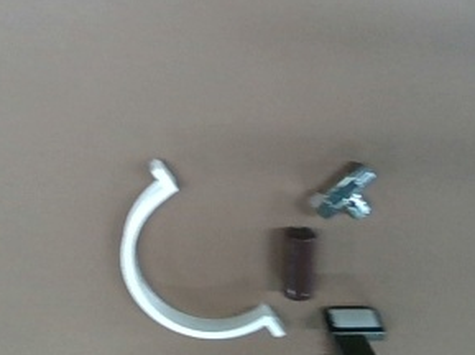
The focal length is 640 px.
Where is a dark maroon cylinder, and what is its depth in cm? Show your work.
Pixel: (301, 240)
Edge pixels: (296, 300), (301, 228)
Size in the image = √((301 − 296)² + (300 − 228)²) = 72 px
True size ≈ 6.6 cm
Distance = focal length × true size ÷ size in the image = 640 × 6.6 ÷ 72 = 58.7 cm
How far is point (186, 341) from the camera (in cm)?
61.3
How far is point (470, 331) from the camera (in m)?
0.614
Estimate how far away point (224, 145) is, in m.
0.566
